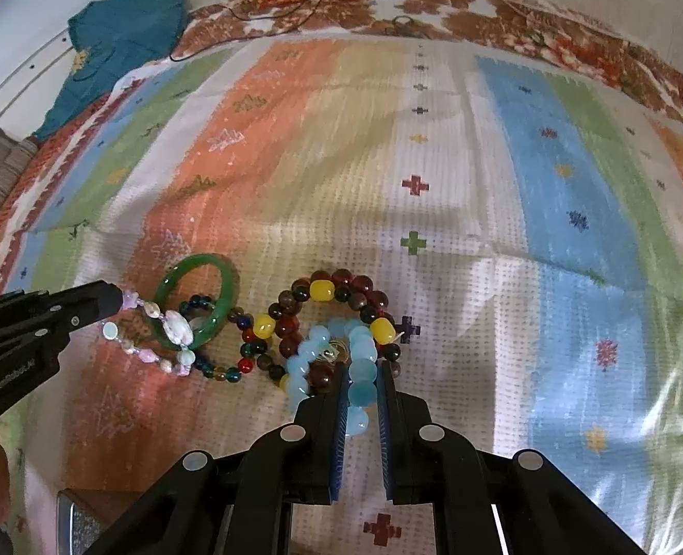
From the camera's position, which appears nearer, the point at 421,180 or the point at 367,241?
the point at 367,241

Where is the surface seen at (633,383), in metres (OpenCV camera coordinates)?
(0.200, 0.070, 0.139)

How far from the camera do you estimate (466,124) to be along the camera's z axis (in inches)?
10.53

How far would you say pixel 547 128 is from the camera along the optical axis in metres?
0.27

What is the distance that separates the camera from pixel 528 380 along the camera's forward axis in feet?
0.50

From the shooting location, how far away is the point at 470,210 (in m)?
0.21

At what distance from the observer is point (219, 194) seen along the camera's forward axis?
0.820ft

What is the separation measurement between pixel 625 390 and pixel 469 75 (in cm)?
39.1

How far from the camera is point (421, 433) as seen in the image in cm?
7.1

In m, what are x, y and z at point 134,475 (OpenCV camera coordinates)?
(-0.143, 0.127, 0.147)

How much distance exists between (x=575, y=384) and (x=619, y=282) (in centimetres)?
9.9

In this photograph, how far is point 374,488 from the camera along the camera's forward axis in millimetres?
138

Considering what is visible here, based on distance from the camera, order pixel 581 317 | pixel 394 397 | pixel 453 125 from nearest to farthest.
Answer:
pixel 394 397 < pixel 581 317 < pixel 453 125

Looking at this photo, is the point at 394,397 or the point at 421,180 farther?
the point at 421,180

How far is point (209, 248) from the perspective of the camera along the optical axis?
226 mm

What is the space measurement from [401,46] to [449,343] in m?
0.45

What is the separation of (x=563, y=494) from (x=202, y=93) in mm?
494

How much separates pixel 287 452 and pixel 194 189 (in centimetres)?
25.9

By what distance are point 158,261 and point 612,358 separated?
345mm

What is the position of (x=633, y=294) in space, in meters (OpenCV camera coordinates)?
(0.225, 0.009, 0.168)

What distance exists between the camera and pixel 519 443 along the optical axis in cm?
13.7

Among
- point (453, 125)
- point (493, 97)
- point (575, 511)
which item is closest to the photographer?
point (575, 511)

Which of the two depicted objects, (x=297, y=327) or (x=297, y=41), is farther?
(x=297, y=41)
